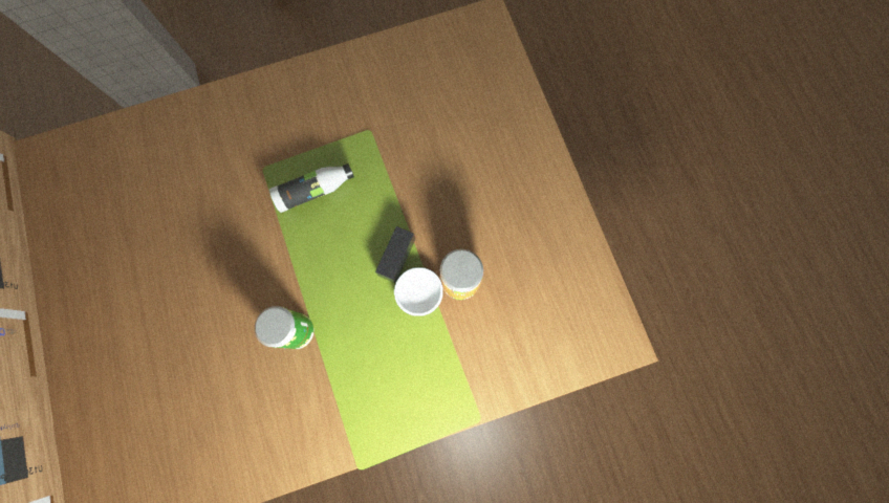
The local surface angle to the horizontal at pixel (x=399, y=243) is 0 deg.
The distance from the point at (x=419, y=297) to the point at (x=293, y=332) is 24.1 centimeters.
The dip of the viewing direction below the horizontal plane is 77 deg.
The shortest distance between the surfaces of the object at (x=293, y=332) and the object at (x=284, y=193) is 19.7 centimeters.
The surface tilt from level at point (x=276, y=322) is 0 deg.
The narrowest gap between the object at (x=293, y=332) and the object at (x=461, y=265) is 25.2 centimeters.
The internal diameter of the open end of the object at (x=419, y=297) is 8.2 centimeters.
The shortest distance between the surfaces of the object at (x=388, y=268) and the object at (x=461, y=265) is 7.5 centimeters.
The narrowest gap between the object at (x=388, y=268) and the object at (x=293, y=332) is 14.9 centimeters.
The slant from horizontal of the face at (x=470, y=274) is 0 deg.
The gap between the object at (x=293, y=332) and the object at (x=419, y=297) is 16.2 centimeters.
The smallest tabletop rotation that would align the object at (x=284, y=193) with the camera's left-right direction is 23 deg.
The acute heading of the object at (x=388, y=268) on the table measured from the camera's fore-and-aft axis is 26 deg.
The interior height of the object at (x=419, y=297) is 2.3 centimeters.
